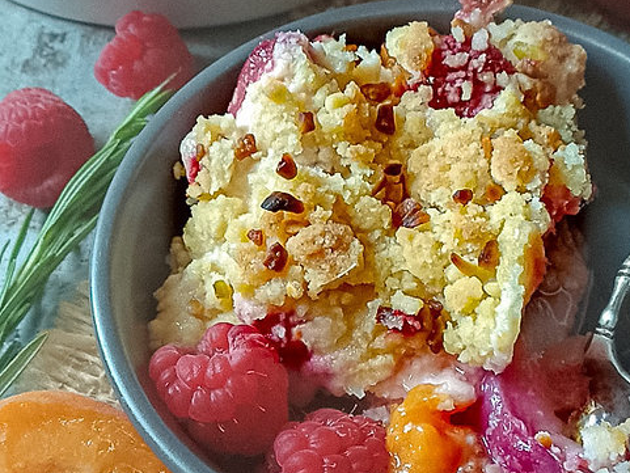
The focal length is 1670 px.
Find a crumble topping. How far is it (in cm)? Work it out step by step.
Position in the image: (383, 194)
Endpoints: (155, 320), (583, 72)
Span in the image = √((583 - 155)² + (320 - 72)²) = 495 px
Real span ≈ 7.0 cm
Depth = focal length · real span / span in the image = 1670 · 7.0 / 495 = 23.6 cm
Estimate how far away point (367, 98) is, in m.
0.241
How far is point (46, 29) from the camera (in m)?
0.297
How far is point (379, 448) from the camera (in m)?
0.222
